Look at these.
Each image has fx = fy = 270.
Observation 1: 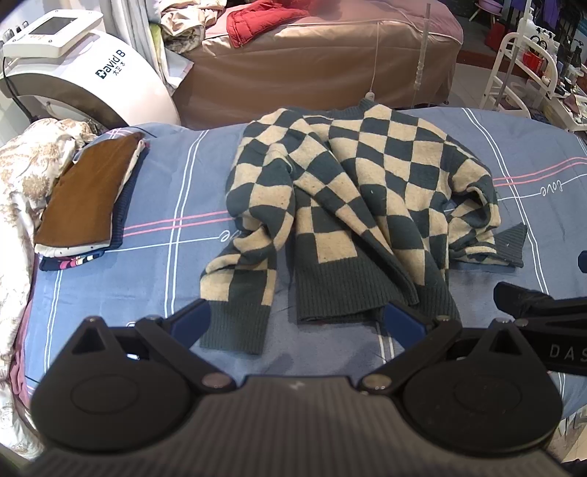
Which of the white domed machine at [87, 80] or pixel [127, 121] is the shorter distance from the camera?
white domed machine at [87, 80]
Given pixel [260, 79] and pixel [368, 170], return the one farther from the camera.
pixel [260, 79]
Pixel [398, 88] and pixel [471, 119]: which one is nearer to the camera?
pixel [471, 119]
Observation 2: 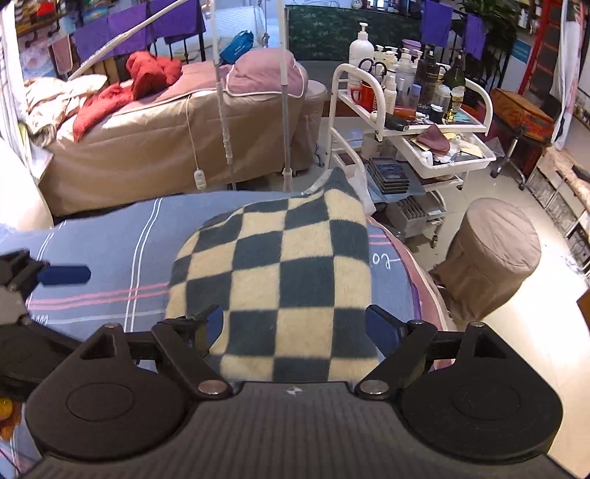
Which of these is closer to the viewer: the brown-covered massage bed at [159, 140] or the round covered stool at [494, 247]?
round covered stool
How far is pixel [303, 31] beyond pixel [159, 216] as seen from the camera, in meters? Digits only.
2.185
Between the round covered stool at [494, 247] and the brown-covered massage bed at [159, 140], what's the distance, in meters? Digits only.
1.173
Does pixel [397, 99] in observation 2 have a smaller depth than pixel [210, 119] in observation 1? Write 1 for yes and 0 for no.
1
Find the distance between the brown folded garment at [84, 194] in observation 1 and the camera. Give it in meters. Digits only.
0.494
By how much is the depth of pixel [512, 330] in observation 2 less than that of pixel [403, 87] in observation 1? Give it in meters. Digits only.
0.381
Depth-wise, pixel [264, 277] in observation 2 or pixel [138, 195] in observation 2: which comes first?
pixel [264, 277] in observation 2
